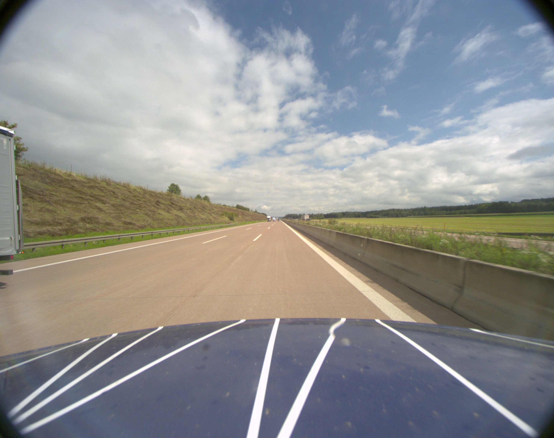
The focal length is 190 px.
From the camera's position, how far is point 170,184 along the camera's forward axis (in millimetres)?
62472

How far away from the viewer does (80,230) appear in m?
17.3

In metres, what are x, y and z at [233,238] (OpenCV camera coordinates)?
(-4.01, 1.56, 17.37)

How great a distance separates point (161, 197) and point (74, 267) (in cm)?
3997

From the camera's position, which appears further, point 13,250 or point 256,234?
point 256,234

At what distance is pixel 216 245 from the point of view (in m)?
12.9

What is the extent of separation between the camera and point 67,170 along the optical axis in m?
25.8

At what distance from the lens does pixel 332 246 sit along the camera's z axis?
10192mm

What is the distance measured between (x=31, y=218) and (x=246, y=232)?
1934 cm

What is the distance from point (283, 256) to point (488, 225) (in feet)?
266

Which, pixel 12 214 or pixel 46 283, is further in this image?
pixel 46 283

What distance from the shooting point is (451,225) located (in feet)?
205

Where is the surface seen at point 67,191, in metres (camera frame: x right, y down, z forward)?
(-23.75, -3.38, 21.88)

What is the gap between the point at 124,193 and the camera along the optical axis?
1245 inches

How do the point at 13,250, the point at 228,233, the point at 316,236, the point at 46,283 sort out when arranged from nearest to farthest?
the point at 13,250 → the point at 46,283 → the point at 316,236 → the point at 228,233

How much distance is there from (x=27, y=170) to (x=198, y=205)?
58.0 metres

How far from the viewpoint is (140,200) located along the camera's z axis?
108ft

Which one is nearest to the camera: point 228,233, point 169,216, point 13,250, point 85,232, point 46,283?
point 13,250

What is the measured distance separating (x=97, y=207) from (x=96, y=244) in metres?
12.7

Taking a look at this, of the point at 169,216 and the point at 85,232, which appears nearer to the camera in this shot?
the point at 85,232

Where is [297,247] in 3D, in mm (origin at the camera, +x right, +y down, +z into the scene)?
(1074, 1480, 10877)

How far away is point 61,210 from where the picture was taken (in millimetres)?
18132

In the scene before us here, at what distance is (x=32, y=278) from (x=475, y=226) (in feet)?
265
